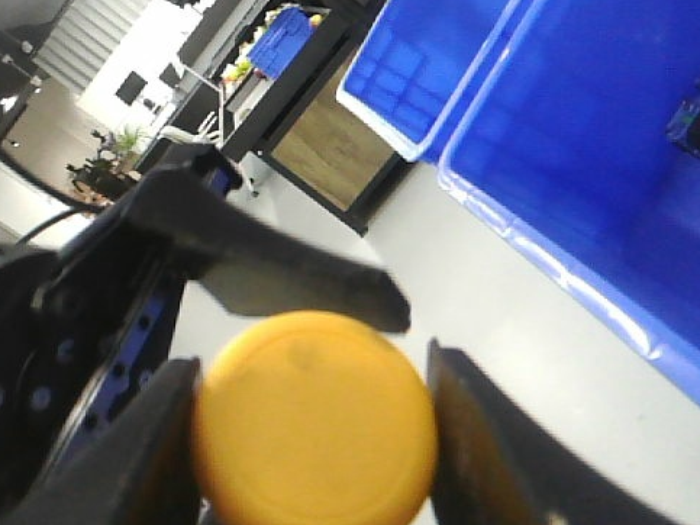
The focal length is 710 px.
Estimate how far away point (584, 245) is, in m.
0.536
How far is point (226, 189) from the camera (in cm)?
22.9
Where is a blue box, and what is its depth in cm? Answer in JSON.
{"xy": [558, 155], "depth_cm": 52.8}
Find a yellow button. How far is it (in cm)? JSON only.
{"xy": [316, 437], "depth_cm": 10.3}
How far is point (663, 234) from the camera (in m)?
0.521
